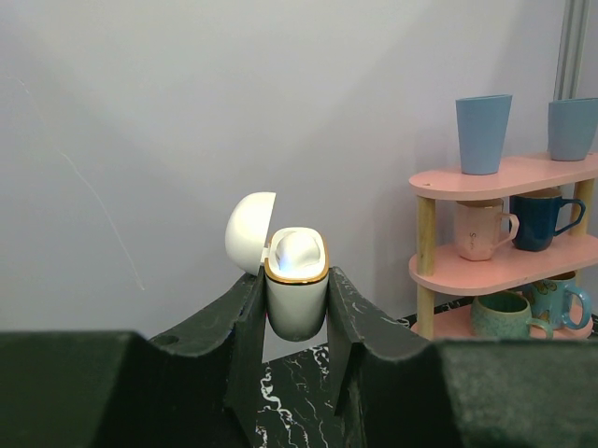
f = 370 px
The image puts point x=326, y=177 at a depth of 69.9 cm.
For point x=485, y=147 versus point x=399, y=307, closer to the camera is point x=485, y=147.
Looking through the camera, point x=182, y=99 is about 57.2 cm away.
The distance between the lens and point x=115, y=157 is 56.2 cm.
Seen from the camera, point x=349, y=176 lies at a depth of 71.6 cm.
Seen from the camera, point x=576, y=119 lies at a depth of 62.8 cm.
